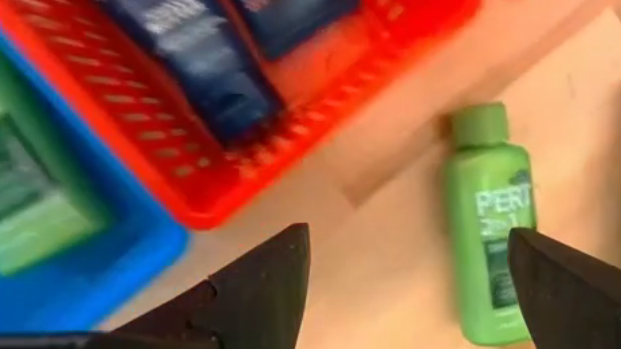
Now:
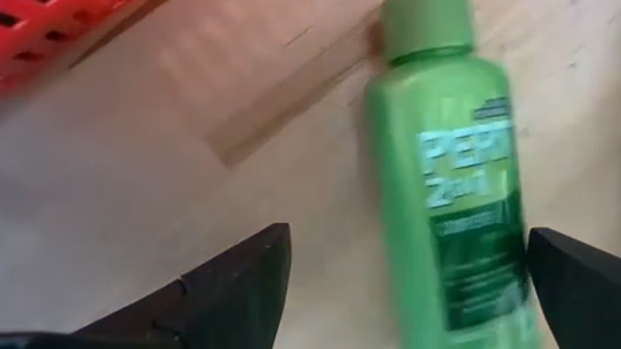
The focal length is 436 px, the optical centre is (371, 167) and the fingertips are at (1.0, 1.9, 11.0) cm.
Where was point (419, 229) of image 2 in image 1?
[474, 248]
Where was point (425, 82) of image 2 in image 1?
[480, 163]
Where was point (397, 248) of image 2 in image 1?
[460, 259]
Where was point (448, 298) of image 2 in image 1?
[493, 289]
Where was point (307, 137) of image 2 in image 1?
[403, 189]
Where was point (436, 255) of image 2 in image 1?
[486, 264]
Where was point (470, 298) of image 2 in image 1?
[505, 290]
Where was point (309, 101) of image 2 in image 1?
[403, 167]
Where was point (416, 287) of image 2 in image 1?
[470, 282]
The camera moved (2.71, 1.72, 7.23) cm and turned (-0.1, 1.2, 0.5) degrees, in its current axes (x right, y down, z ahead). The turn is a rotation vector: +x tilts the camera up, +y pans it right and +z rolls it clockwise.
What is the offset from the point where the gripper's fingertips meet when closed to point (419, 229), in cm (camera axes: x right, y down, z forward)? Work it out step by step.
In image 1: (474, 248)
Lens distortion: small
Corrected for the turn = (474, 248) rotated by (0.1, -1.2, -0.5) degrees = (465, 246)
Shift in x = 465 - 419 = 46 px
Pixels from centre = 465 - 371 = 94 px
Depth = (focal length × move right - pixels from centre × move ahead) / shift = (436 × 2.71 - 94 × 7.23) / 46 = (1181.56 - 679.62) / 46 = 501.94 / 46 = 10.9 cm
Right of the camera = (x - centre x) × depth / focal length = (419 - 371) × 10.9 / 436 = 1.2 cm
Down from the camera = (y - centre y) × depth / focal length = (229 - 167) × 10.9 / 436 = 1.6 cm
From the fingertips = (right, down, depth) - fingertips = (1.2, 1.6, 10.9) - (1.0, 1.9, 11.0) = (0.2, -0.3, -0.1) cm
Is that point where the fingertips would close? yes
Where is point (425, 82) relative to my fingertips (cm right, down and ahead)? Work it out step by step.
In image 1: (480, 163)
Lens distortion: small
Corrected for the turn = (480, 163) rotated by (0.1, -1.2, -0.5) degrees = (470, 161)
Shift in y = 161 - 82 = 79 px
Pixels from centre = 161 - 167 = -6 px
Depth = (focal length × move down - pixels from centre × move ahead) / shift = (436 × 1.72 - (-6) × 7.23) / 79 = (749.92 - (-43.38)) / 79 = 793.3 / 79 = 10.0 cm
Right of the camera = (x - centre x) × depth / focal length = (425 - 371) × 10.0 / 436 = 1.2 cm
Down from the camera = (y - centre y) × depth / focal length = (82 - 167) × 10.0 / 436 = -1.9 cm
From the fingertips = (right, down, depth) - fingertips = (1.2, -1.9, 10.0) - (1.0, 1.9, 11.0) = (0.2, -3.8, -1.0) cm
Is that point where the fingertips would close? no
